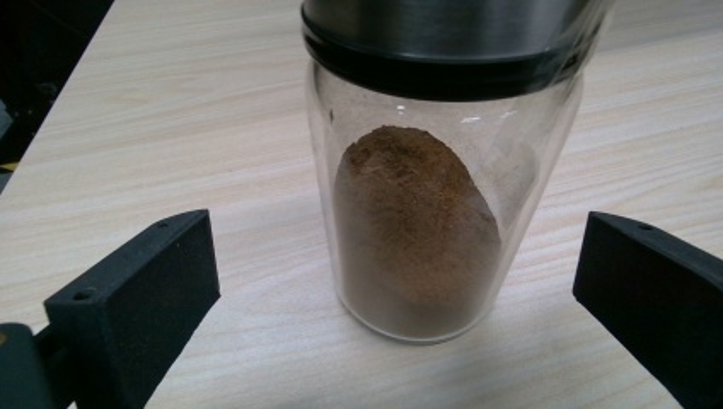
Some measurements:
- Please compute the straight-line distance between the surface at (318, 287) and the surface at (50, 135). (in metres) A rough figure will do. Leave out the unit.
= 0.24
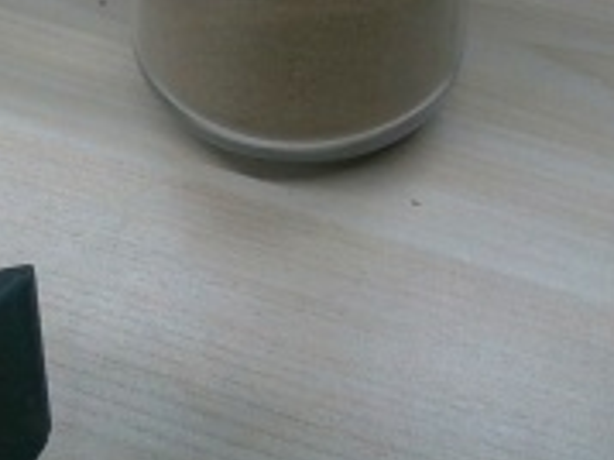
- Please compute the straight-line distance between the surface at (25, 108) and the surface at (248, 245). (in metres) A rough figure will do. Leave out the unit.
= 0.05
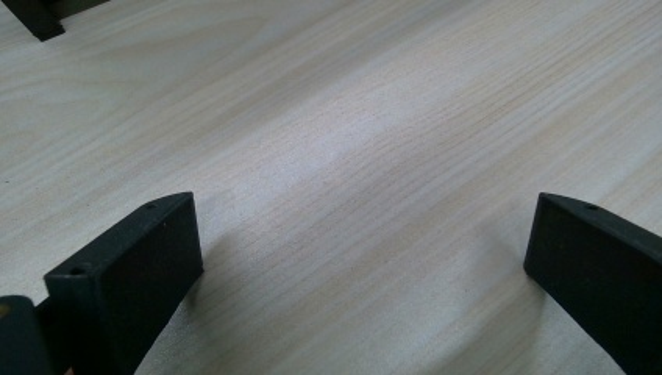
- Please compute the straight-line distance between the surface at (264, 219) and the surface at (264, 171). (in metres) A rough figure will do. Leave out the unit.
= 0.02
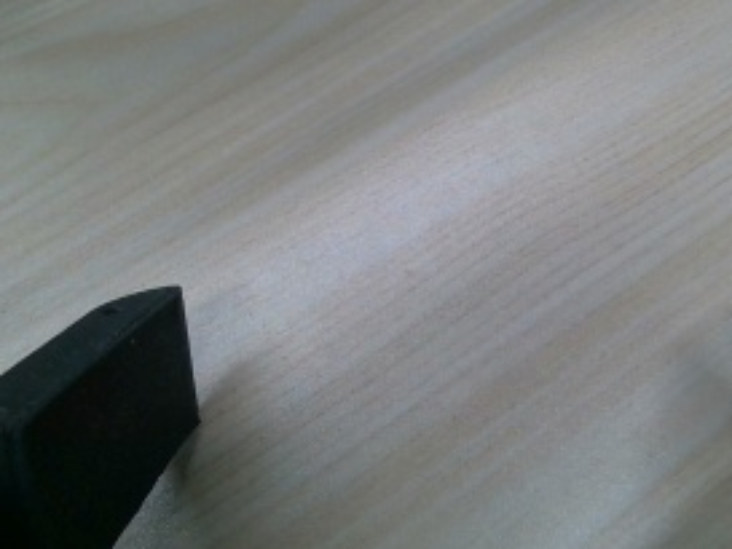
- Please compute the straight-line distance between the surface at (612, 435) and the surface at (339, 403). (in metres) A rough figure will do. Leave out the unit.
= 0.06
